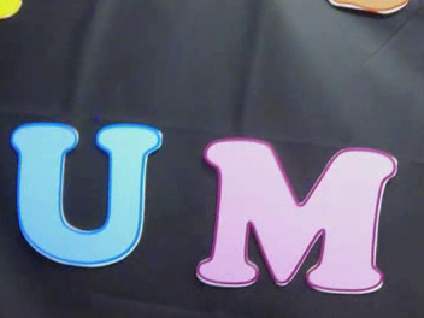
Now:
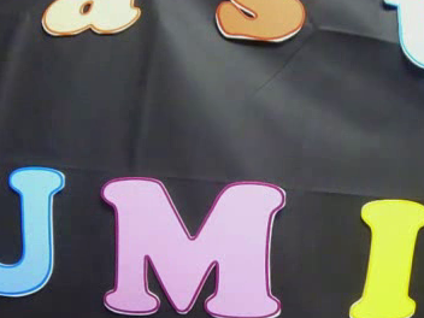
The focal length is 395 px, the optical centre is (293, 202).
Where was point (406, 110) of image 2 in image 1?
out of view
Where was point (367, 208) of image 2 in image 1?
out of view
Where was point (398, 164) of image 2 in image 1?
out of view
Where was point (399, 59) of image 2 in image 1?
out of view
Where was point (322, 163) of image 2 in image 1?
out of view
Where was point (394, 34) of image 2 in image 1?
out of view
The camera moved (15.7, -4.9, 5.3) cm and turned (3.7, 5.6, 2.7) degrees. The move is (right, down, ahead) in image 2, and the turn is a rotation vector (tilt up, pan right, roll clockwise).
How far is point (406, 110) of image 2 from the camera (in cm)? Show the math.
Match in image 1: out of view, so can't triangulate
Estimated depth ≈ 82.2 cm
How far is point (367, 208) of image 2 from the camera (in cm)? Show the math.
Match in image 1: out of view, so can't triangulate
Estimated depth ≈ 80.7 cm
